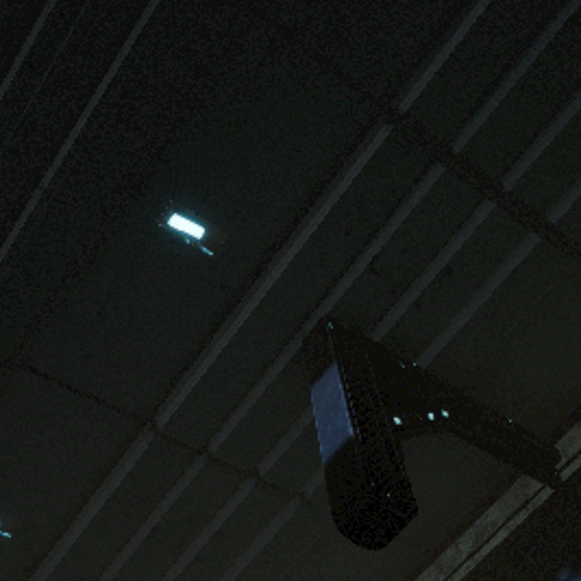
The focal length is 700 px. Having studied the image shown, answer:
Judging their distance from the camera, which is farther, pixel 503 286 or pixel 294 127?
pixel 503 286

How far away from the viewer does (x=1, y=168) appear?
876cm

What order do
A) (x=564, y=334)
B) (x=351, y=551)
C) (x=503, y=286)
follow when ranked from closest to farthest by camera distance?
(x=503, y=286) < (x=564, y=334) < (x=351, y=551)

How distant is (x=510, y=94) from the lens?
8763 millimetres

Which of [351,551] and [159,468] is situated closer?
[159,468]

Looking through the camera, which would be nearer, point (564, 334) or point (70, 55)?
point (70, 55)

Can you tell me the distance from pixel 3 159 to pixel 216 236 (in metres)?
2.81

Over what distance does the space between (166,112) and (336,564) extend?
880 cm

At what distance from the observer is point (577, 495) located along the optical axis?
10926 mm

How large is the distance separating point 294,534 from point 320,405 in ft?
14.5

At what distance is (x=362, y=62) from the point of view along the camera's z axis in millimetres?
8641

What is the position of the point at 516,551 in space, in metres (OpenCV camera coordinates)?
(3.74, 4.27, 11.44)

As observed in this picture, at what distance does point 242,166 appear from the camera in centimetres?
919

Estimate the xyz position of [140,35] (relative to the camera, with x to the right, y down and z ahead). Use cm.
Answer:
(-174, -298, 811)

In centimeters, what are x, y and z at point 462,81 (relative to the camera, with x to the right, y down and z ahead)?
(219, -266, 864)

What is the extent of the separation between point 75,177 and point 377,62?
4.08m

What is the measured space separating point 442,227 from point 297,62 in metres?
3.02

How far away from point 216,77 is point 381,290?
3.74 metres

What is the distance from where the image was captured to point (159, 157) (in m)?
9.05

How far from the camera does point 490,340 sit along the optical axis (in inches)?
418

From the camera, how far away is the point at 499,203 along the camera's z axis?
31.3ft

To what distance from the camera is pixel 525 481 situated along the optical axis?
1199 centimetres

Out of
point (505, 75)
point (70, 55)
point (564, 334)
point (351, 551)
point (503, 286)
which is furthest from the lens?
point (351, 551)
